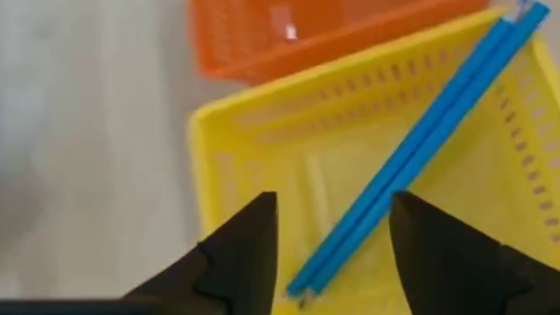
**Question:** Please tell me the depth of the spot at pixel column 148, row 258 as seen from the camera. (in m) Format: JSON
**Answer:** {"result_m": 0.261}

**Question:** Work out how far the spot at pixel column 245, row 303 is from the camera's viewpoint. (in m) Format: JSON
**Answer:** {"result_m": 0.069}

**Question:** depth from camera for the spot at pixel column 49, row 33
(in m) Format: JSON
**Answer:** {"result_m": 0.332}

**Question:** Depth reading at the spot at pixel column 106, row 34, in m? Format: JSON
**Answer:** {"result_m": 0.311}

